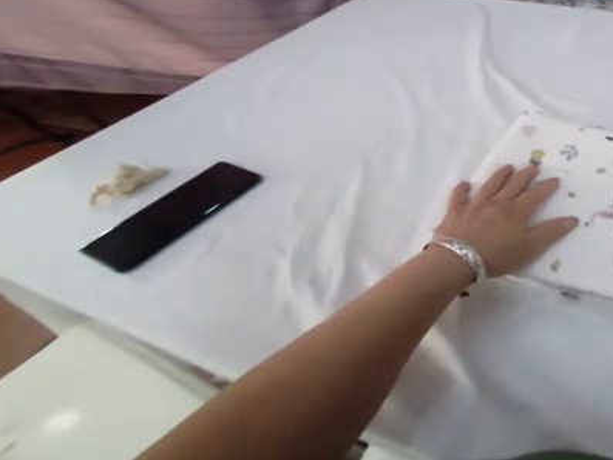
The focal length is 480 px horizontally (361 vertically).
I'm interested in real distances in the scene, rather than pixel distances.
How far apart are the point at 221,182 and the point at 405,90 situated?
26.0 centimetres

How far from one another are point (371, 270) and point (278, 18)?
49.77 inches

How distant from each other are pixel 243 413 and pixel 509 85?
510mm

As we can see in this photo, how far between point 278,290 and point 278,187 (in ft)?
0.522

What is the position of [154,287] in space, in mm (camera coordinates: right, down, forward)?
(-119, 58, 591)

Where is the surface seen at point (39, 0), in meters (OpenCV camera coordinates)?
(-0.476, -0.560, 1.080)

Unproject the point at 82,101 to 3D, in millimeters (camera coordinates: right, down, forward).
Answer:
(-695, -578, 1998)

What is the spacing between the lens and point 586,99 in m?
0.515

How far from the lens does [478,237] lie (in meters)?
0.401

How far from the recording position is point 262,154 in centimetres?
67.2

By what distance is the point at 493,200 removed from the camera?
0.432 metres

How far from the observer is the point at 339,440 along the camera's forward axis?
37.5 cm

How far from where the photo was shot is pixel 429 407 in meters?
0.417

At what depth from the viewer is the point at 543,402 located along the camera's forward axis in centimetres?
37.8

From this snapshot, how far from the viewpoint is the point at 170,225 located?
63.9cm

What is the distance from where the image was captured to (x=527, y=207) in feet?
1.378
